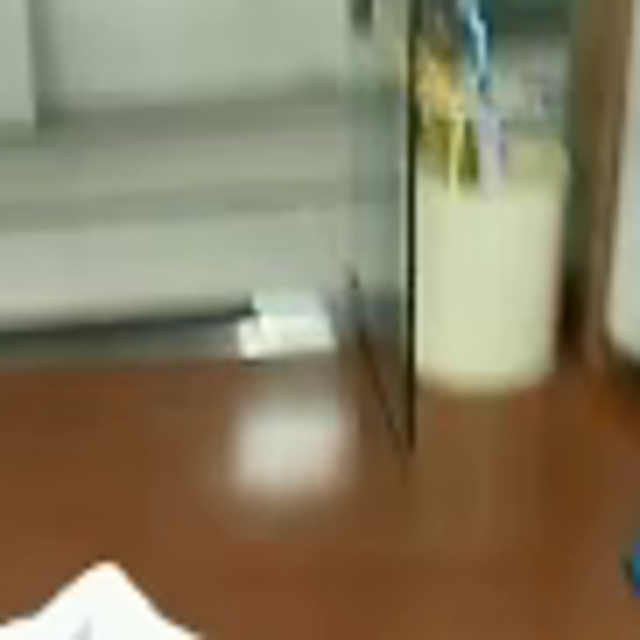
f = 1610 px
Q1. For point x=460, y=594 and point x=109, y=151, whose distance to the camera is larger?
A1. Point x=109, y=151.

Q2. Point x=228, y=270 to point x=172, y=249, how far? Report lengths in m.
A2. 0.09 meters.

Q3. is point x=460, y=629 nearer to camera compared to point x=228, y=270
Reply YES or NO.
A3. YES.

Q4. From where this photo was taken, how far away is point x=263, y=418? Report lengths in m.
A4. 1.53 meters.

